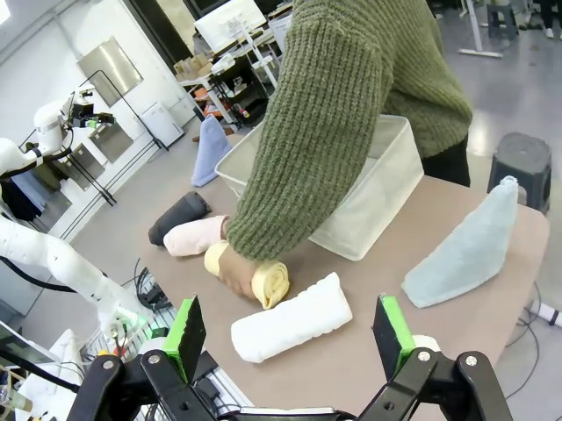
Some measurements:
The white roll located at <291, 329> has a depth from the camera of 503 mm.
The real-world distance between the yellow roll located at <270, 282> and the white roll located at <291, 329> is approximately 113 mm.
Side to side, the width of the white roll located at <291, 329> is about 80 mm.
The depth of the yellow roll located at <270, 282> is 590 mm.
